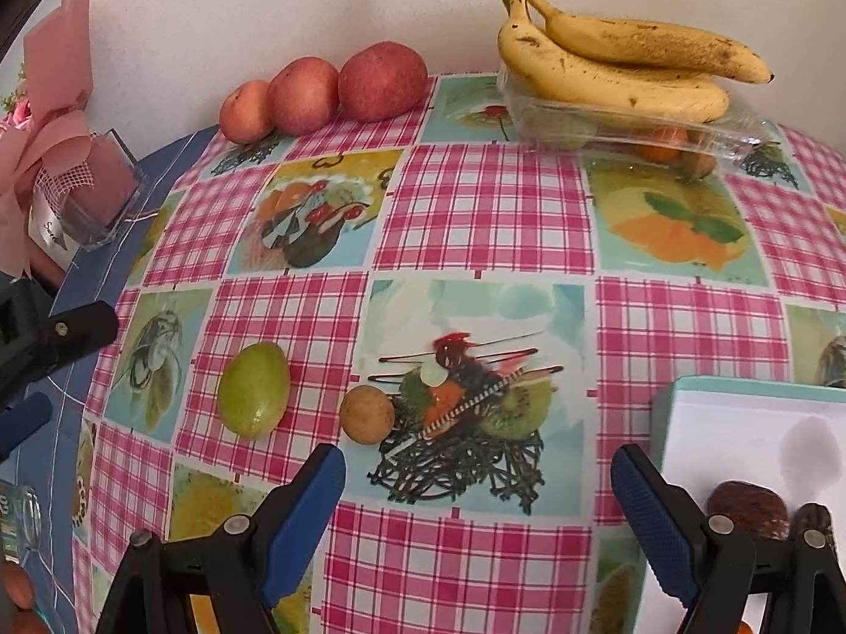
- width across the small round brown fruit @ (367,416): 25 millimetres
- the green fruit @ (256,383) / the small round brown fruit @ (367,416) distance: 59 millimetres
